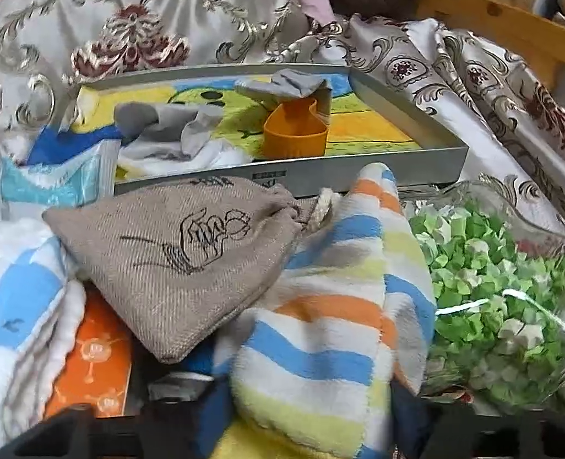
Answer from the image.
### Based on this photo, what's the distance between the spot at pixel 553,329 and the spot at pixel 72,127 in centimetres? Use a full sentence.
The real-world distance between the spot at pixel 553,329 and the spot at pixel 72,127 is approximately 43.0 centimetres.

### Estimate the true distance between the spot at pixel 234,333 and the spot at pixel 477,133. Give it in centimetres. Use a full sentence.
As the crow flies, the spot at pixel 234,333 to the spot at pixel 477,133 is 36.4 centimetres.

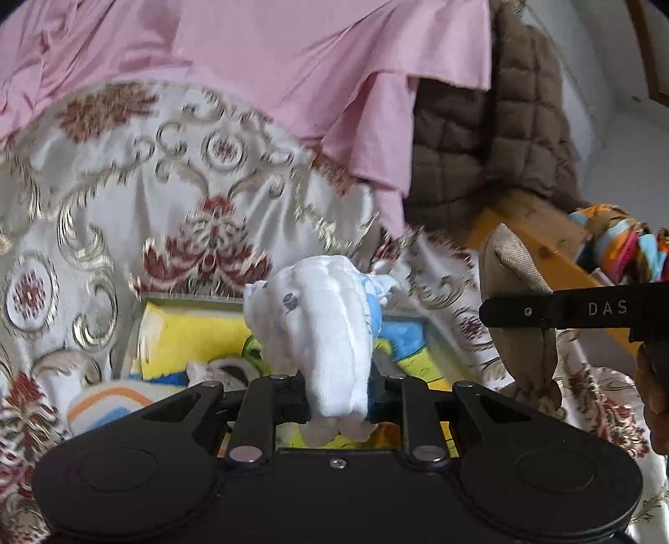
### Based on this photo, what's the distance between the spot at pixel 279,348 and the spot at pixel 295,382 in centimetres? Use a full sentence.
The real-world distance between the spot at pixel 279,348 and the spot at pixel 295,382 is approximately 3.3 centimetres.

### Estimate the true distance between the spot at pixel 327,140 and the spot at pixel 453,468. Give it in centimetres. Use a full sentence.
As the crow flies, the spot at pixel 327,140 to the spot at pixel 453,468 is 70.1 centimetres.

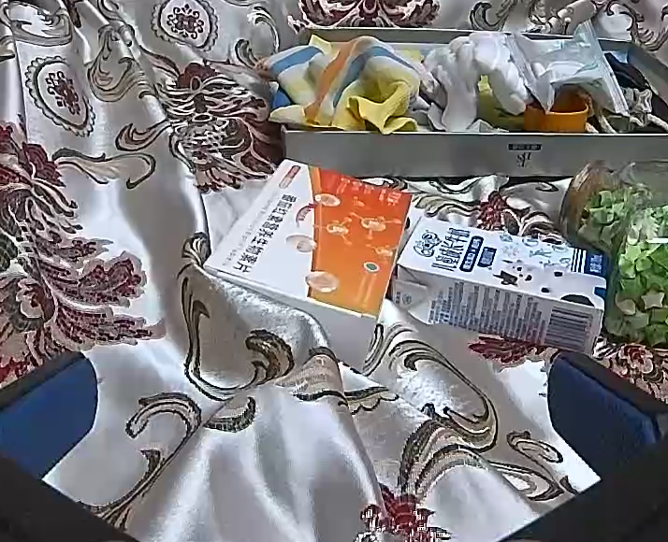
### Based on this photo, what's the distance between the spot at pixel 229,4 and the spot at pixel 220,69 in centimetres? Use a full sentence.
The real-world distance between the spot at pixel 229,4 and the spot at pixel 220,69 is approximately 11.7 centimetres.

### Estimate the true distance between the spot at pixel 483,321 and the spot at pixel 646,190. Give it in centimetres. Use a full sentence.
As the crow flies, the spot at pixel 483,321 to the spot at pixel 646,190 is 12.6 centimetres.

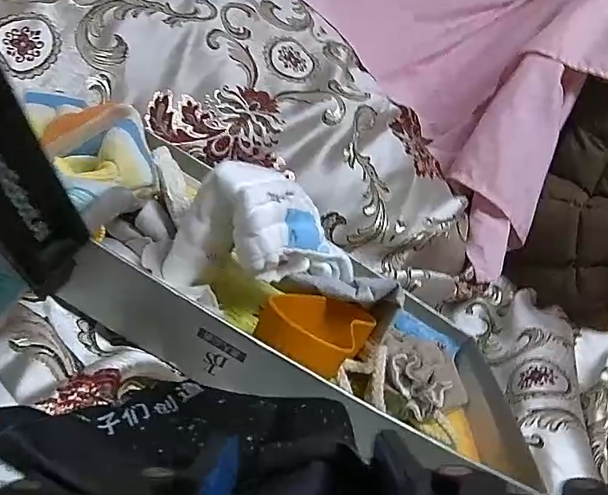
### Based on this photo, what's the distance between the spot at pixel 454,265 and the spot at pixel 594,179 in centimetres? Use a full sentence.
The real-world distance between the spot at pixel 454,265 and the spot at pixel 594,179 is approximately 27.4 centimetres.

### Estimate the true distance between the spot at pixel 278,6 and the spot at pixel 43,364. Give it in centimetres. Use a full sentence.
As the crow flies, the spot at pixel 278,6 to the spot at pixel 43,364 is 58.2 centimetres.

